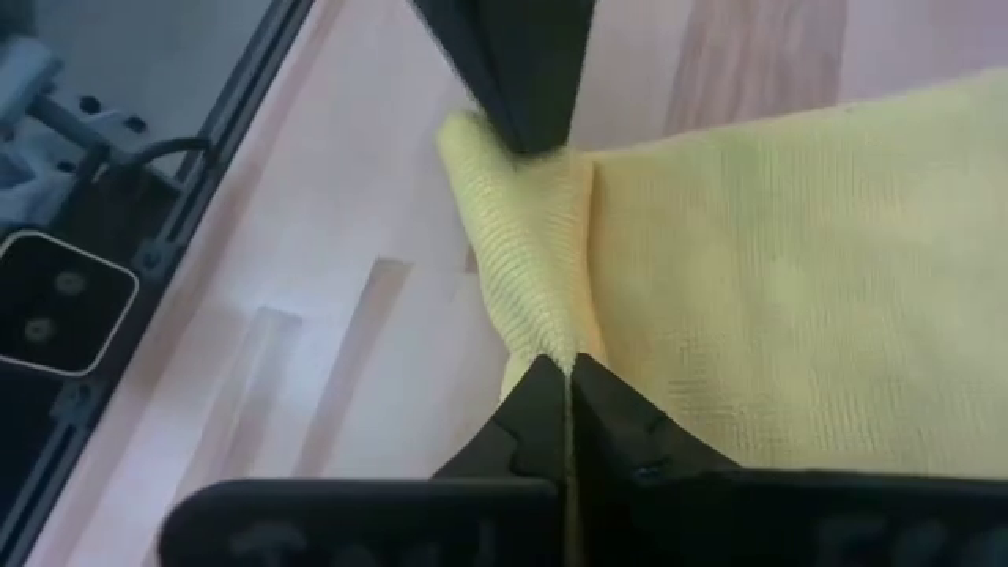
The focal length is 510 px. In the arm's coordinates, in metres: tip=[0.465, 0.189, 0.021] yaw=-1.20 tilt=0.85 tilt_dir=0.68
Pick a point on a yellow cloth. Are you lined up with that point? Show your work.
Yellow cloth: pixel (764, 259)
Going straight down, the gripper lands at: (582, 402)
Offset right in the picture ~ 0.049 m
Offset up in the picture ~ 0.032 m
Picture right, in the arm's axes = (cos(yaw), sin(yaw)) = (cos(-1.20), sin(-1.20)) = (0.362, -0.932)
Picture up, in the arm's axes = (-sin(yaw), cos(yaw)) = (0.932, 0.362)
Move = offset right * picture right + offset up * picture up = 0.049 * (0.362, -0.932) + 0.032 * (0.932, 0.362) = (0.048, -0.034) m
Goal = tip + move = (0.465, 0.189) + (0.048, -0.034) = (0.513, 0.155) m
Distance to move = sqrt(0.048**2 + (-0.034)**2) = 0.059 m
Lined up (within 0.02 m)? 0.059 >= 0.02, so no
